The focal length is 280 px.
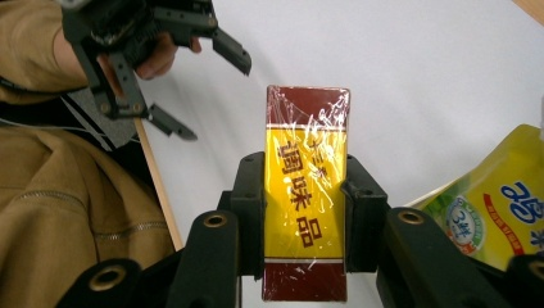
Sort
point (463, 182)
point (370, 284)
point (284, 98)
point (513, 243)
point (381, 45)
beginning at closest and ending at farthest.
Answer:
1. point (284, 98)
2. point (513, 243)
3. point (463, 182)
4. point (370, 284)
5. point (381, 45)

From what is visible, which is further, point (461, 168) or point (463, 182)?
point (461, 168)

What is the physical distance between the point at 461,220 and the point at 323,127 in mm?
170

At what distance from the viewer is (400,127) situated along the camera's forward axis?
1.055 feet

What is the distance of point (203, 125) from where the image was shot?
1.166 ft

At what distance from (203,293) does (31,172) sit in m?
0.37

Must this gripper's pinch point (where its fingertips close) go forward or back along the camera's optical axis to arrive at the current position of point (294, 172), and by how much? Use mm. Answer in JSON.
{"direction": "back", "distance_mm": 23}

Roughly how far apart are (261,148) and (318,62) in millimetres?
141

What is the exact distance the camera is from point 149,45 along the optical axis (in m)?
0.24

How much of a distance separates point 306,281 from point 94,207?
1.038 ft

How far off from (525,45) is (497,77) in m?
0.06

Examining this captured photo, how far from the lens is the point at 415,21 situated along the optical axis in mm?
371

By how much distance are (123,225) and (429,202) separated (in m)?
0.32

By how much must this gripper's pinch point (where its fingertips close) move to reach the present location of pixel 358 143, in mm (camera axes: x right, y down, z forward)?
(92, -22, 209)

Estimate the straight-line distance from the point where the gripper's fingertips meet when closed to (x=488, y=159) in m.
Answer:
0.15

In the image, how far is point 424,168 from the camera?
0.30 meters

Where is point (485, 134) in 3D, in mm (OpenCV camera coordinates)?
(238, -23, 306)

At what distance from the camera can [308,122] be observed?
0.09 m

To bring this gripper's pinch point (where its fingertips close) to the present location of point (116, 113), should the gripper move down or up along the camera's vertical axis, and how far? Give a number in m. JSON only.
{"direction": "up", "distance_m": 0.040}

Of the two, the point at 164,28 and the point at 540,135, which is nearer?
the point at 540,135

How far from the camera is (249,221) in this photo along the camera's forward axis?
0.250 ft

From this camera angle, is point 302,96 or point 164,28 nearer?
point 302,96

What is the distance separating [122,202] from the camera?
341mm

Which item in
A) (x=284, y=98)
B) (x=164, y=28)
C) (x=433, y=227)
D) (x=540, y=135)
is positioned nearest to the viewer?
(x=433, y=227)

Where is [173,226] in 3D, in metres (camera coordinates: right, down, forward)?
(-0.111, 0.082, 0.317)

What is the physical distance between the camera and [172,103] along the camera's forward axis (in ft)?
1.22

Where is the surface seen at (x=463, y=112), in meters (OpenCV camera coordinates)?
(0.222, -0.049, 0.319)
